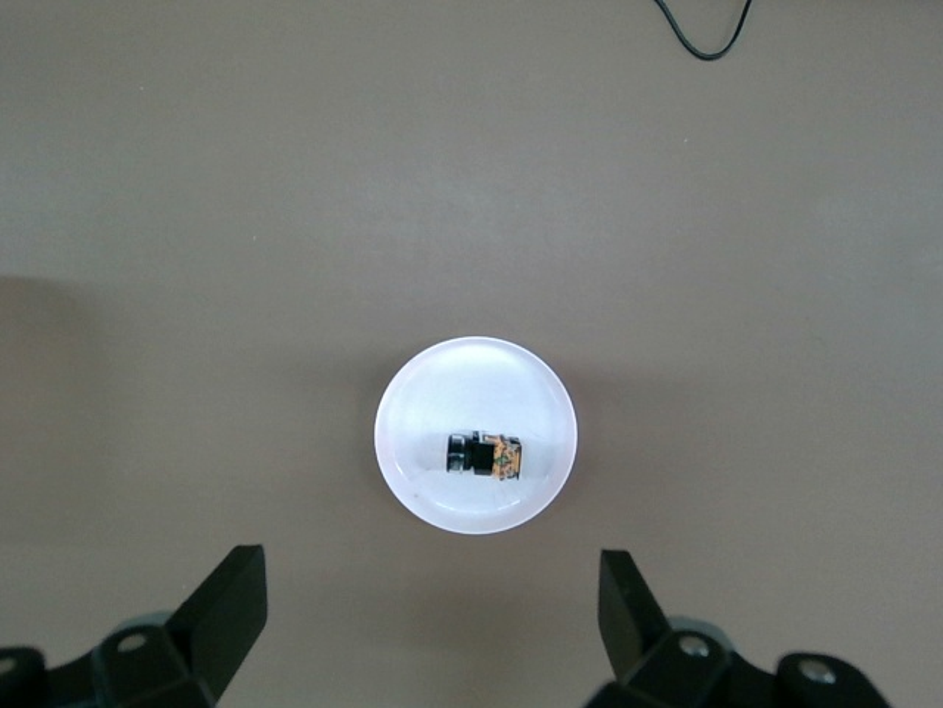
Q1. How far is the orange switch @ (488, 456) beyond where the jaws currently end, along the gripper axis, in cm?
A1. 34.0 centimeters more.

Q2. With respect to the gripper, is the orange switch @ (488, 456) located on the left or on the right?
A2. From what I can see, right.

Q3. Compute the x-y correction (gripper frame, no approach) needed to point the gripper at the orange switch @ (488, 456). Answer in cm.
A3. Move the gripper 2.6 centimeters right and 6.9 centimeters down.

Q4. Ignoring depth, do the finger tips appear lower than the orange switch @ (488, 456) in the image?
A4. Yes.

